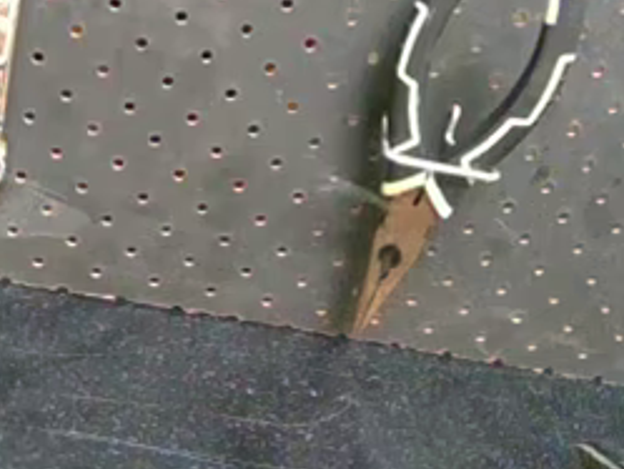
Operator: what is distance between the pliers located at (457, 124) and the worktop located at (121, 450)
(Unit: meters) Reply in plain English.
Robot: Around 0.186 m, point to point.
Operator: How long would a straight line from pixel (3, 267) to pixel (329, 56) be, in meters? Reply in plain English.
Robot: They're about 0.164 m apart.
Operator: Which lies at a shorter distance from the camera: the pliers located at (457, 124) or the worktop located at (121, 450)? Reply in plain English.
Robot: The worktop is closer.
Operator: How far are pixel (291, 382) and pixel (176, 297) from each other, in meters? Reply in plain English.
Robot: I get 0.062 m.
